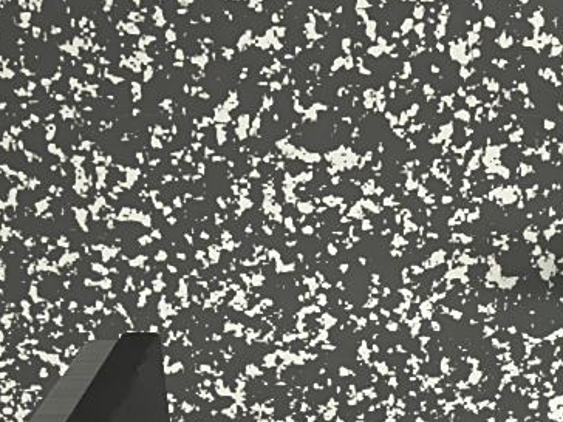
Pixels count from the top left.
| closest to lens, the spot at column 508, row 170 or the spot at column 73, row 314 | the spot at column 508, row 170 |
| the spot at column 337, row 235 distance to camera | 41.2 centimetres |
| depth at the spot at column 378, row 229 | 40.7 centimetres |
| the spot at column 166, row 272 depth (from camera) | 43.4 centimetres |
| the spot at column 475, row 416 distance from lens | 44.5 centimetres |
